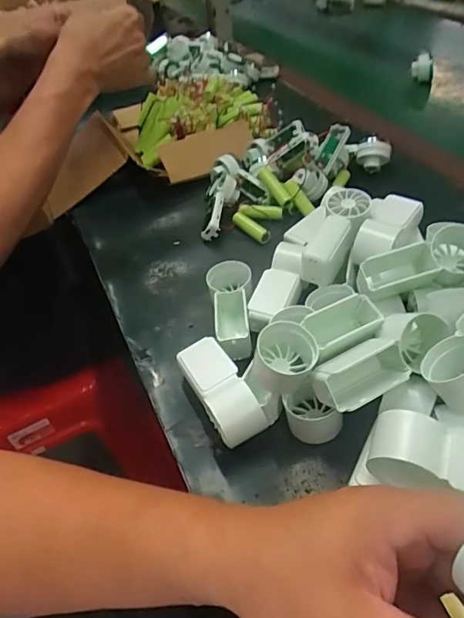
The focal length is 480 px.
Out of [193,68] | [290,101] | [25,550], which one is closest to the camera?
[25,550]

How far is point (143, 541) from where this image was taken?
0.750ft

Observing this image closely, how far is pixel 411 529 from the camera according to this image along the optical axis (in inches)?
7.63

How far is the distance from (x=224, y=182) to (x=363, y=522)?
1.326 feet

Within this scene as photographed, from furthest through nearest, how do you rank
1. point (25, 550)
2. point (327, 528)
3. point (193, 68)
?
point (193, 68), point (25, 550), point (327, 528)

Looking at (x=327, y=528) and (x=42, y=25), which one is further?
(x=42, y=25)

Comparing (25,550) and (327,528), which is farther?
(25,550)

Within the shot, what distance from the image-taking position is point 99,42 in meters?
0.535

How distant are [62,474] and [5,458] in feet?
0.145

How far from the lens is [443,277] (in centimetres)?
37.2

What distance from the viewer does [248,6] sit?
1.470m

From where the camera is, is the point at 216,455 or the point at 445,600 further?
the point at 216,455

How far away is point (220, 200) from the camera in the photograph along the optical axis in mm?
516

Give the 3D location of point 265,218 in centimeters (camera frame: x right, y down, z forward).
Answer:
(3.7, -10.1, 52.9)

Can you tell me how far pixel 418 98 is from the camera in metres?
0.777

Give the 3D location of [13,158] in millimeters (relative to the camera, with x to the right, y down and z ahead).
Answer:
(-222, -153, 484)

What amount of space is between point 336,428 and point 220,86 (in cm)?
60.2

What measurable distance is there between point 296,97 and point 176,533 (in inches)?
25.30

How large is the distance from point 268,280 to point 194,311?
76 millimetres

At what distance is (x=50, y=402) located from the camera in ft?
2.399

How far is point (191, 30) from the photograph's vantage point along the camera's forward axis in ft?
3.938

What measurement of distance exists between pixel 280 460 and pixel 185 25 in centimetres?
119.4

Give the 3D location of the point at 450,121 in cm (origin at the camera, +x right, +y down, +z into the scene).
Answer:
(34.1, -29.3, 74.3)
